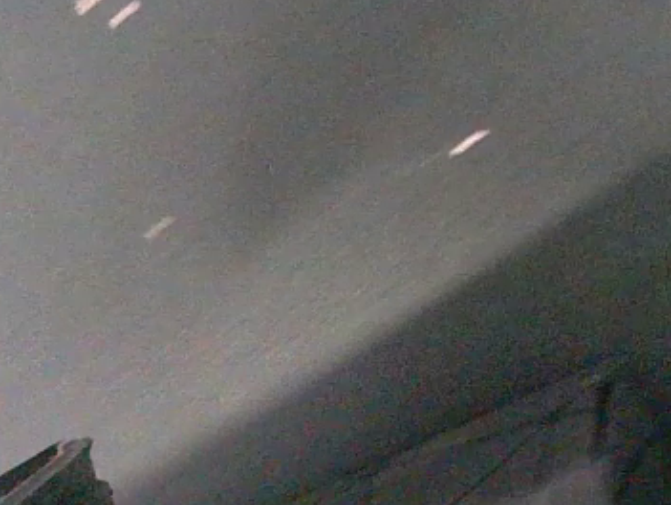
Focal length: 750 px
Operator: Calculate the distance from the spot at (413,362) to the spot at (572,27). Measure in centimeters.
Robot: Going straight from the spot at (413,362) to the spot at (572,27) covers 5.3cm.
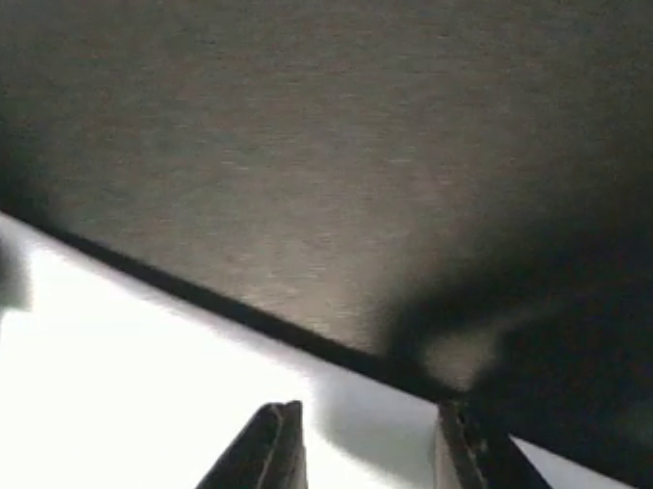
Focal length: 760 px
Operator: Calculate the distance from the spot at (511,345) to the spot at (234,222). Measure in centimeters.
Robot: Going straight from the spot at (511,345) to the spot at (234,222) covers 4.3cm.
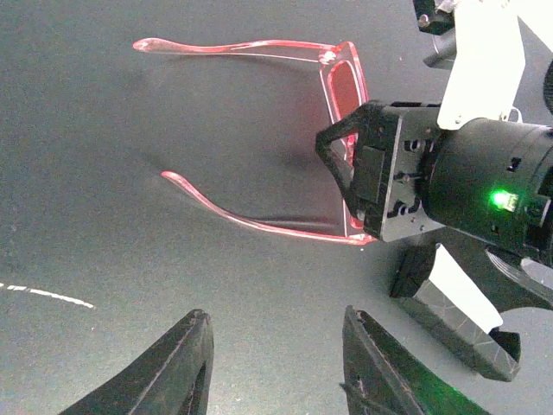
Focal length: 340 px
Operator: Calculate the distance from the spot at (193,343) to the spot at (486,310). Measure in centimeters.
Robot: Going straight from the spot at (193,343) to the spot at (486,310) covers 34.7cm.
